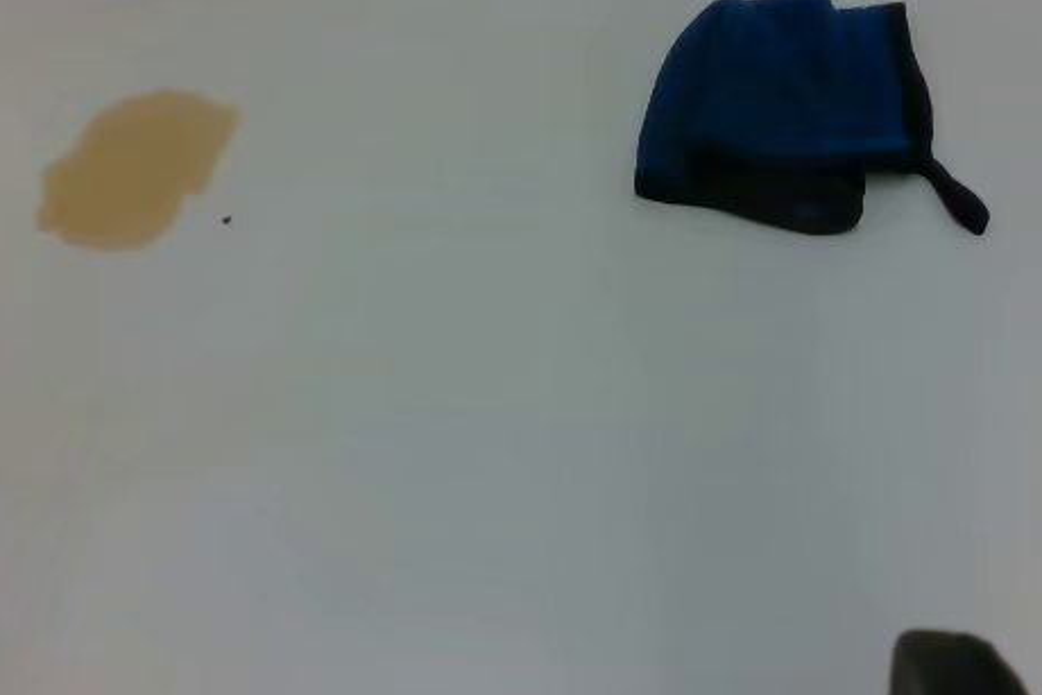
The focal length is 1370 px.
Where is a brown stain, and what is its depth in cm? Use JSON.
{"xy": [148, 152], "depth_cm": 62.8}
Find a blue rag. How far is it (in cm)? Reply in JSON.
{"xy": [789, 96], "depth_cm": 61.3}
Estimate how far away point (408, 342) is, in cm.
56.8
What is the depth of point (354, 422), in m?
0.549
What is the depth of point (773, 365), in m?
0.556
